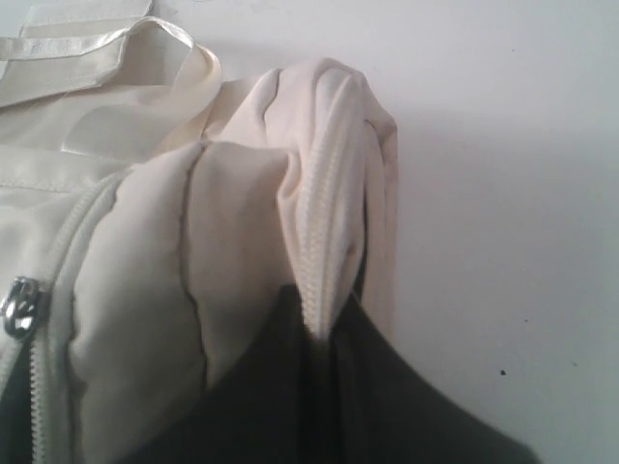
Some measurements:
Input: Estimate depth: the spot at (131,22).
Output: It's roughly 367 millimeters from the lens.
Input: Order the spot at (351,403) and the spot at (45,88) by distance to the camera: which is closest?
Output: The nearer one is the spot at (351,403).
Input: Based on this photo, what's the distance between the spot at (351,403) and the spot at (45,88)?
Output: Estimated: 343 millimeters.
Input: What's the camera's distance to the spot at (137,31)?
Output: 351 millimeters, roughly.
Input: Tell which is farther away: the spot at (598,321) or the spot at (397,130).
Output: The spot at (397,130) sits farther back.
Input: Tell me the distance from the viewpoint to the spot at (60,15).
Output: Looks like 378 millimeters.
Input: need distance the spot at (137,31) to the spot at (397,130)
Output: Just about 202 millimeters.
